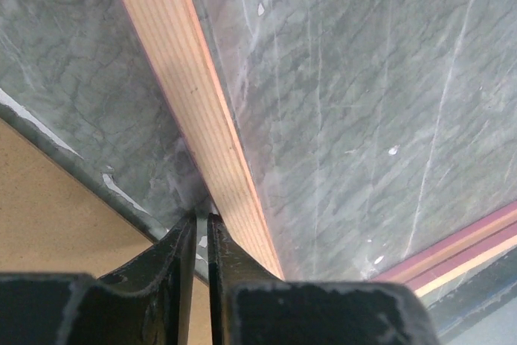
How far is the brown backing board seen at (165, 21) beyond where the jaws currently end, along the gripper axis? Answer: Approximately 0.7 inches.
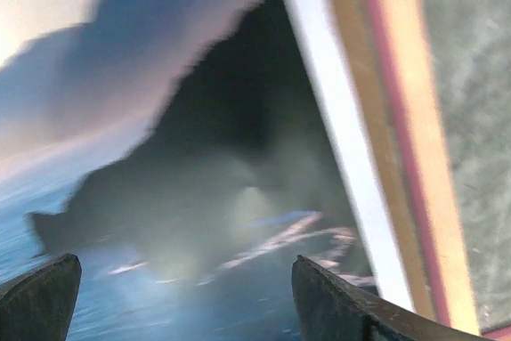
How far is the pane seen at (503, 42) beyond where the jaws currently end, along the gripper axis? Answer: Approximately 4.2 inches.
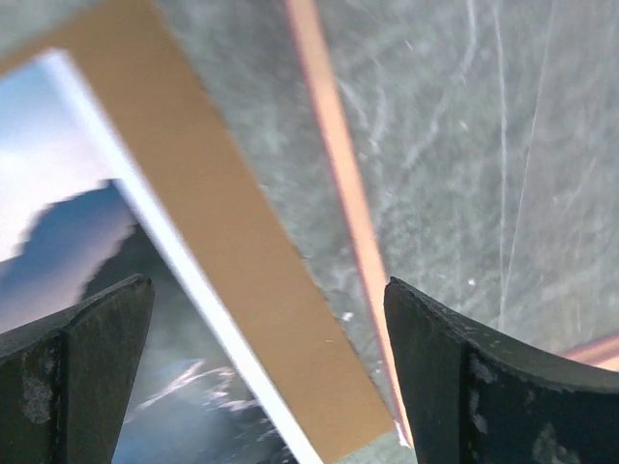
How far is the brown backing board seen at (117, 43) beyond where the jaws currently end, along the gripper axis? Answer: Approximately 7.7 inches.
